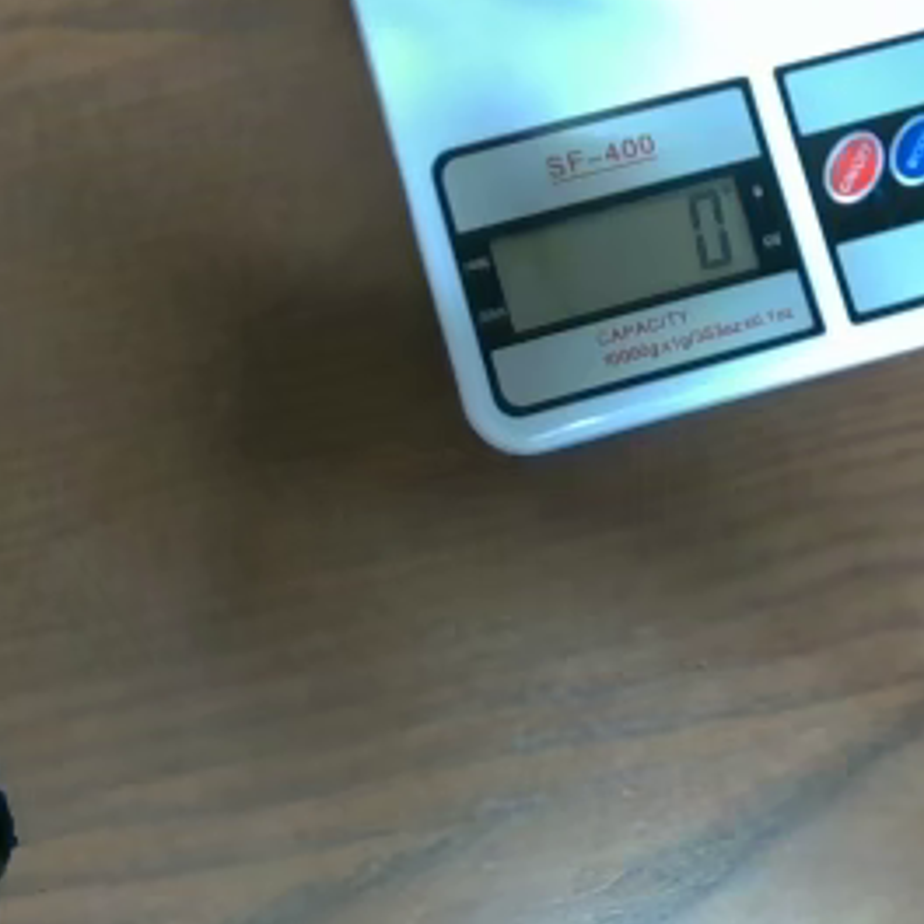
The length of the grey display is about 5.1 cm.
